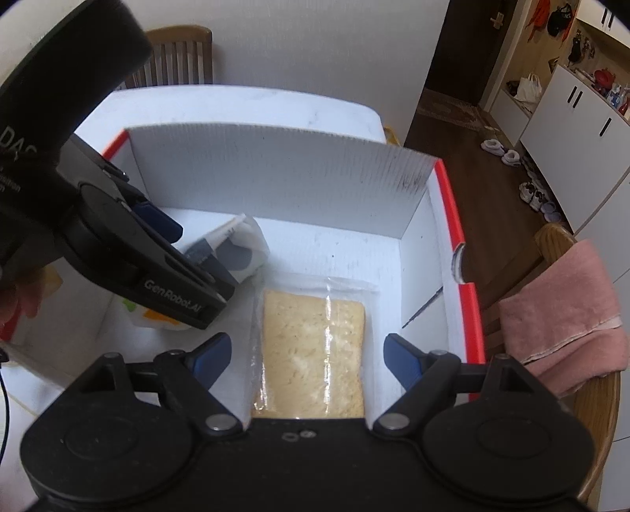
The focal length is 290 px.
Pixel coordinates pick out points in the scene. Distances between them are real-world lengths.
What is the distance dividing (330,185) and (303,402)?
17.9cm

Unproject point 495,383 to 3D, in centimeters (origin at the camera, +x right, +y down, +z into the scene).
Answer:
(5.4, 3.3, 6.8)

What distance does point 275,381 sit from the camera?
192 mm

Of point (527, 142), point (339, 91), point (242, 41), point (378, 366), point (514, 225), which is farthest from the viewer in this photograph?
point (527, 142)

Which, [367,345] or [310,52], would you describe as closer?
[367,345]

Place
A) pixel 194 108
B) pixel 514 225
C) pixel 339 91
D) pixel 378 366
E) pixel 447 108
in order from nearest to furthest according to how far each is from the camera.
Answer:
pixel 378 366 < pixel 194 108 < pixel 339 91 < pixel 514 225 < pixel 447 108

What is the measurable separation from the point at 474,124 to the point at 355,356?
2.706 meters

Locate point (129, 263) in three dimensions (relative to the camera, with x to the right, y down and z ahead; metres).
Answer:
(-0.068, -0.002, 0.096)

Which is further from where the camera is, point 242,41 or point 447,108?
point 447,108

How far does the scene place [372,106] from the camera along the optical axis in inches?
44.26

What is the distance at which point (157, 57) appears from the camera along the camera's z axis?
2.884 feet

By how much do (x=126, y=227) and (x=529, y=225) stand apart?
204.4 centimetres

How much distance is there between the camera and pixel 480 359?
0.413 feet

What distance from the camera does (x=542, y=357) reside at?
31.4 centimetres

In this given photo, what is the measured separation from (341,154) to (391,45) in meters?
1.051

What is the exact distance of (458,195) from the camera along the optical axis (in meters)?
1.526

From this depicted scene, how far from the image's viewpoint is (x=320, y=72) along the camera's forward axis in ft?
3.305

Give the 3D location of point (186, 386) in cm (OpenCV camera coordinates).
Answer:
(-3.3, 3.1, 6.9)

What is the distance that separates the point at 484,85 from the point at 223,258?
10.368 ft

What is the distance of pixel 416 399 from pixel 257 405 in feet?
0.488

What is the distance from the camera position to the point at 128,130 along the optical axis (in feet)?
0.679

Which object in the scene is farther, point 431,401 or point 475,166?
point 475,166

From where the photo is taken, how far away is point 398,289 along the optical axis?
26.8cm
